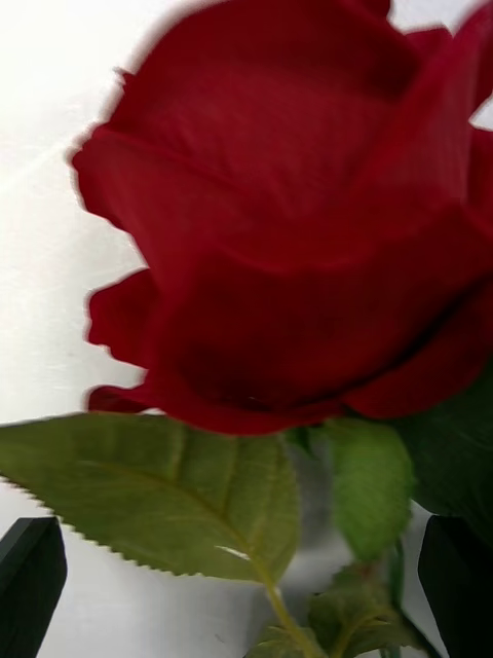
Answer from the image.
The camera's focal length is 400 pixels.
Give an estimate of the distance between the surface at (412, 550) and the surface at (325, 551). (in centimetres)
Roughly 2.5 centimeters.

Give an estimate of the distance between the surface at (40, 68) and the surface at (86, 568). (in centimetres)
Roughly 16.2 centimeters.

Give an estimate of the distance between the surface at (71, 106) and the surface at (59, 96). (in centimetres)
Roughly 0.5 centimeters.

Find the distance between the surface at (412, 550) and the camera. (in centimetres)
Maybe 11.6 centimeters.

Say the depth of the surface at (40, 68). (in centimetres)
It's roughly 12.2 centimeters from the lens.

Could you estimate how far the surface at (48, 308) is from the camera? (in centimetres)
I'd say 12.9 centimeters.

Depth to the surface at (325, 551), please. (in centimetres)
12.1 centimeters.

